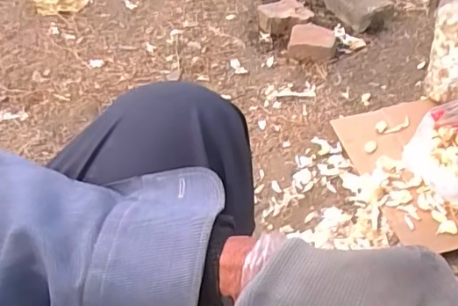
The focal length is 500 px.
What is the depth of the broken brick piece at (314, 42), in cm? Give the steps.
Endpoints: (287, 43), (335, 43)
Real size ≈ 12.5 cm
Apparent size = 335 - 287 = 48 px
Distance = focal length × real size / apparent size = 500 × 12.5 / 48 = 130.2 cm
